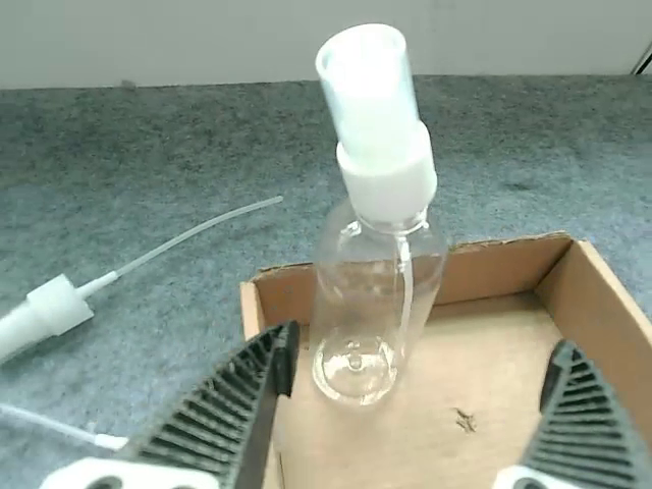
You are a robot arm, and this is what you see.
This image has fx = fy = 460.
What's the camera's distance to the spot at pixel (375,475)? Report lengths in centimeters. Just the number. 18.0
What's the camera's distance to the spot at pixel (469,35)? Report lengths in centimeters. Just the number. 36.1
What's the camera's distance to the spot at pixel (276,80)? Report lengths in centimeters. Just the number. 36.0
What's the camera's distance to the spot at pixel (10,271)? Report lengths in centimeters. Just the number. 22.8
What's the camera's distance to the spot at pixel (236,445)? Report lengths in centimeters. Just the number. 8.5
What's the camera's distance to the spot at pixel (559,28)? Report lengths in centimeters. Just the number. 36.9
